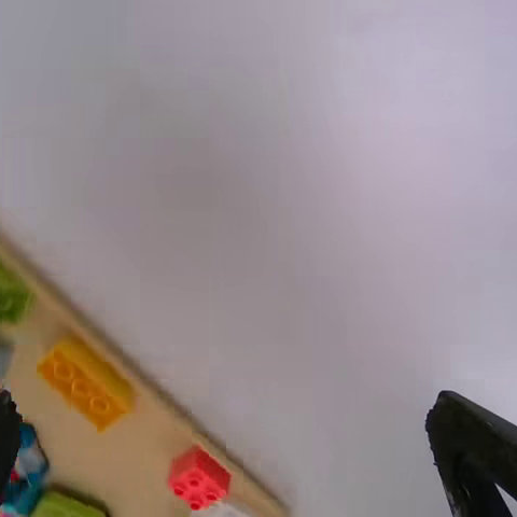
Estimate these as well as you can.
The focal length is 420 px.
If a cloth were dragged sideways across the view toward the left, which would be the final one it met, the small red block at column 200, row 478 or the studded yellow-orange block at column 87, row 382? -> The studded yellow-orange block
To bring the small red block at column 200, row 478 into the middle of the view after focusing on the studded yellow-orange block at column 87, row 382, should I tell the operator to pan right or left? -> Right
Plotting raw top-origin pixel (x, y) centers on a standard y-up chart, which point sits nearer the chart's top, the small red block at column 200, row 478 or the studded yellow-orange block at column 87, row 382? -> The small red block
